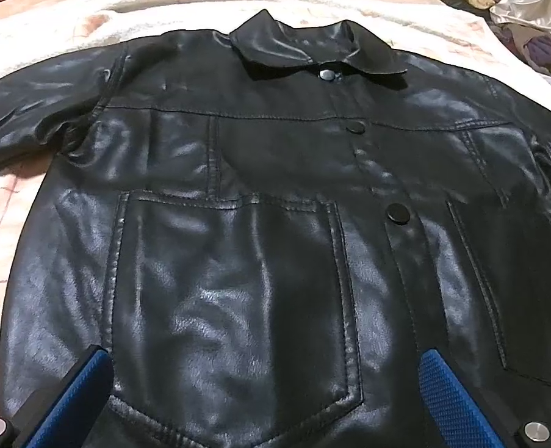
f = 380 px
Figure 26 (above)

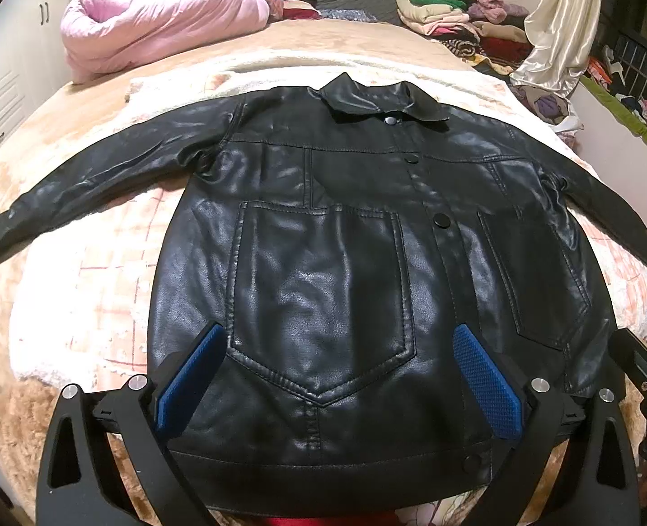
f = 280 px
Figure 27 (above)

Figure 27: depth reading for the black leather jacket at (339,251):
201 mm
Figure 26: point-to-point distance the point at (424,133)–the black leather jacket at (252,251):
228 mm
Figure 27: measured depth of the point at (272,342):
170 mm
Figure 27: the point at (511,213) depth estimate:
258 mm
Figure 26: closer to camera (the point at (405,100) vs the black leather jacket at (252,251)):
the black leather jacket at (252,251)
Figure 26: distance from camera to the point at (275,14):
514 mm
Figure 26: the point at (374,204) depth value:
240 mm
